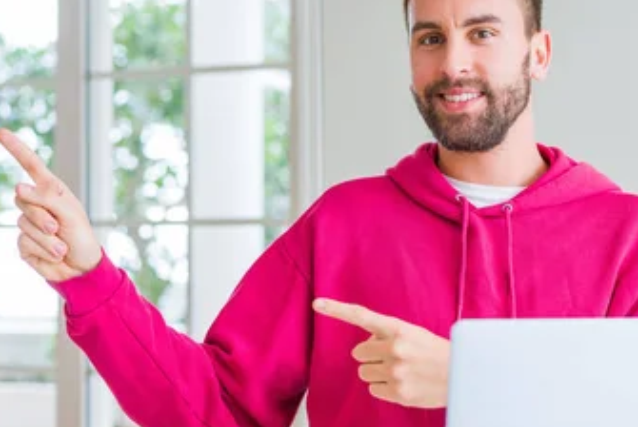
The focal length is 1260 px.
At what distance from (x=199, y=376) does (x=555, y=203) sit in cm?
60

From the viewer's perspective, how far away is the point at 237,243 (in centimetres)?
334

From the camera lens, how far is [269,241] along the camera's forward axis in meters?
3.26

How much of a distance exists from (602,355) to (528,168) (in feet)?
2.87

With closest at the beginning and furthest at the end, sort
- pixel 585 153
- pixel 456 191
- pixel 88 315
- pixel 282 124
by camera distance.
pixel 88 315, pixel 456 191, pixel 585 153, pixel 282 124

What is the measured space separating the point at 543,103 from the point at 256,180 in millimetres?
964

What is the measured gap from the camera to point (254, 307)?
6.33 feet

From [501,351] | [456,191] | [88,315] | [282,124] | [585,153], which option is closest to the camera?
[501,351]

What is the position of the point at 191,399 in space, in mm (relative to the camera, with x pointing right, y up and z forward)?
(-180, -263, 1789)

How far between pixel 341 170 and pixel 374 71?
0.79 ft

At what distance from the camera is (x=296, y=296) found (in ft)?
6.31

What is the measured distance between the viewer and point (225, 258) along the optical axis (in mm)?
3326

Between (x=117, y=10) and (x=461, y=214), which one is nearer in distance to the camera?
(x=461, y=214)

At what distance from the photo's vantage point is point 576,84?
271 centimetres

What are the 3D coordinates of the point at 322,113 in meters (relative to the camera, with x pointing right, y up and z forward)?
(0.01, 0.23, 2.98)

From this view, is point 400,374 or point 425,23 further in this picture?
point 425,23

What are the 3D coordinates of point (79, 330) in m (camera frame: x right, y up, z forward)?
(-0.31, -0.15, 1.66)

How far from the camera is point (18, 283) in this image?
3620mm

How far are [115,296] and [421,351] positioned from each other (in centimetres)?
49

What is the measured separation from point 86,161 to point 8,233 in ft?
1.23

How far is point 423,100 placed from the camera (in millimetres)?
1872

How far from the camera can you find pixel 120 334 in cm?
167
